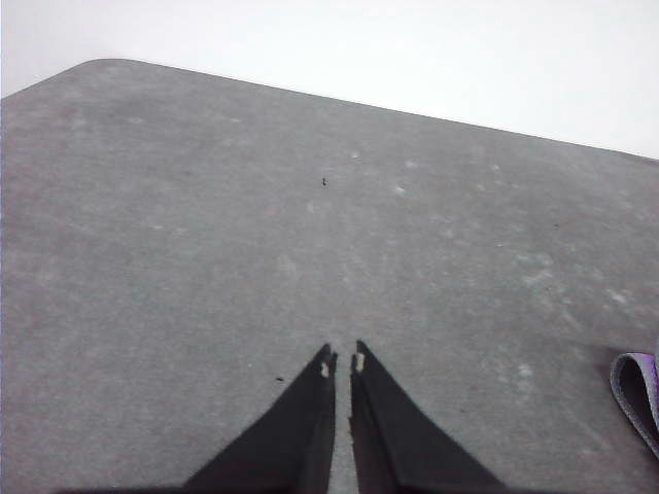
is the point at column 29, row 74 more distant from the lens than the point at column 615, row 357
Yes.
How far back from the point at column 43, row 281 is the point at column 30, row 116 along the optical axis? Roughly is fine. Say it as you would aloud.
Eighteen centimetres.
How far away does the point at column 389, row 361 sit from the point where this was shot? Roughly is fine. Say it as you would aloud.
Twenty-eight centimetres.
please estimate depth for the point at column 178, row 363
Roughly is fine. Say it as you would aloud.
Twenty-five centimetres.
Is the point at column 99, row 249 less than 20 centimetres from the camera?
No.
